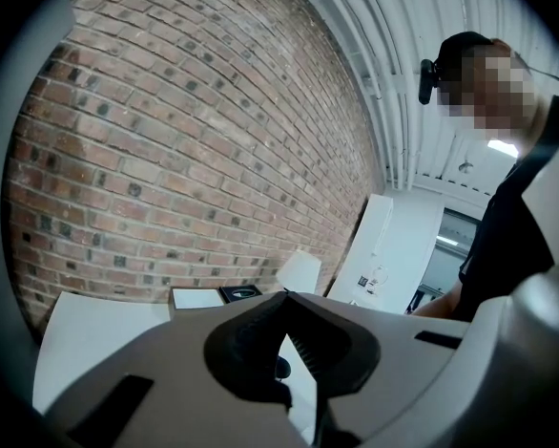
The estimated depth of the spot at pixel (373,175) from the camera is 1640 millimetres.
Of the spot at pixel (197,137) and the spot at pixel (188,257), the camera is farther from the spot at pixel (188,257).
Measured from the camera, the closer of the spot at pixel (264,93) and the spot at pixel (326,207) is the spot at pixel (264,93).
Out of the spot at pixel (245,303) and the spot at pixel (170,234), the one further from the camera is the spot at pixel (170,234).
